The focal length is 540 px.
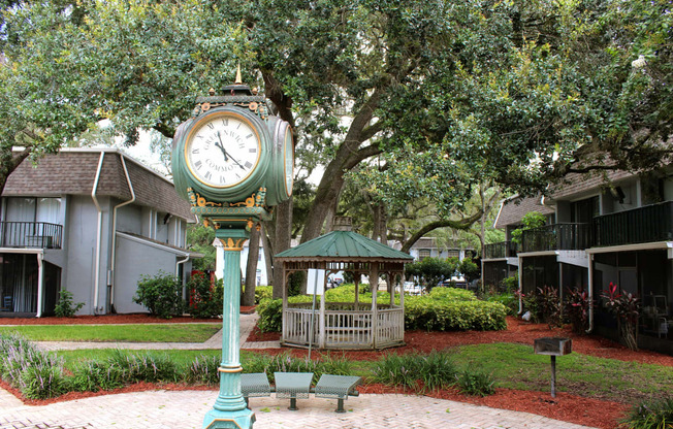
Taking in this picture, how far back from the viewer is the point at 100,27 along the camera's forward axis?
12875mm

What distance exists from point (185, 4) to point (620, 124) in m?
10.4

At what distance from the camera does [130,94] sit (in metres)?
12.7

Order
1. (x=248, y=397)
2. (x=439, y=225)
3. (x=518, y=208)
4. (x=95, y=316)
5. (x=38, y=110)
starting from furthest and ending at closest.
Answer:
1. (x=518, y=208)
2. (x=439, y=225)
3. (x=95, y=316)
4. (x=38, y=110)
5. (x=248, y=397)

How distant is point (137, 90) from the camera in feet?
41.8

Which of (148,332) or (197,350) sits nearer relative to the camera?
(197,350)

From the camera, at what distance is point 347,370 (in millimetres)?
9945

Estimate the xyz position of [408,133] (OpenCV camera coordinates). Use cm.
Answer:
(190, -214, 1438)

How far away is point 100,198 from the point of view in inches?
880

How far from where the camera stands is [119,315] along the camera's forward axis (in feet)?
72.9

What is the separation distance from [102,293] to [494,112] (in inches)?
690

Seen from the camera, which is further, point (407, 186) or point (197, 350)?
point (197, 350)

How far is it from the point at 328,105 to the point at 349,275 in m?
28.4

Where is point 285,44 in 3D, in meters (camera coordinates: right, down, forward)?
(-1.36, -4.51, 14.44)

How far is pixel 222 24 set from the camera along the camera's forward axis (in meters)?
13.9

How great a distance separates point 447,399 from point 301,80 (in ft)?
29.5

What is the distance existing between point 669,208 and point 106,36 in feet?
46.6

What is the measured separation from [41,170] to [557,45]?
1964 cm

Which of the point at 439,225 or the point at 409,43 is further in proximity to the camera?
the point at 439,225

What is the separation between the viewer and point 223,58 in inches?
519

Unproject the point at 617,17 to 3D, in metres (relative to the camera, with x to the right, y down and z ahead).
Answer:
(5.83, -4.09, 11.26)

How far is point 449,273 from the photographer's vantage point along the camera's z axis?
1578 inches

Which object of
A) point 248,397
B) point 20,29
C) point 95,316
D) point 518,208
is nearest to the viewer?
point 248,397
